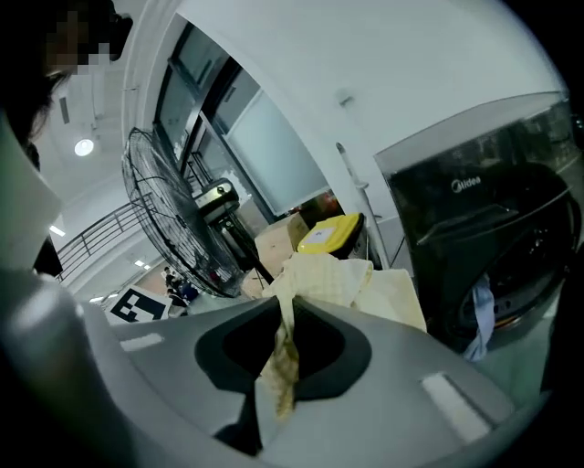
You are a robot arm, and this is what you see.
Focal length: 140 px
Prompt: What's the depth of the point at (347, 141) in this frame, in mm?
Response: 706

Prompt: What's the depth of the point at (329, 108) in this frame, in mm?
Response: 641

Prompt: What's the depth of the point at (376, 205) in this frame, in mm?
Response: 808

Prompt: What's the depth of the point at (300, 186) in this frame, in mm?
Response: 1386

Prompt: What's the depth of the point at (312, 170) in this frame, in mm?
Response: 1232

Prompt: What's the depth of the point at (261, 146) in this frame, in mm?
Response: 1323

